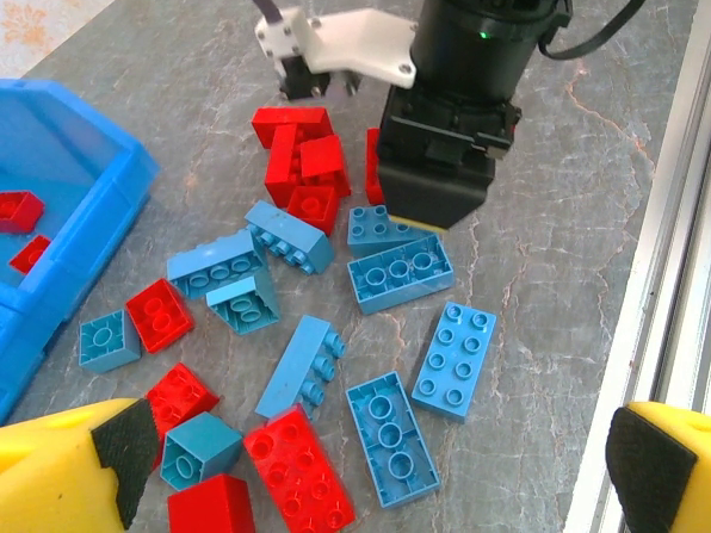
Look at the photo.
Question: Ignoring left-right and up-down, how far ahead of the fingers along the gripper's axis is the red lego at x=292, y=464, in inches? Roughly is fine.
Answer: 4in

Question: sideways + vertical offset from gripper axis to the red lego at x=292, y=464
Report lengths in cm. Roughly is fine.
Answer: Left 4cm, down 13cm

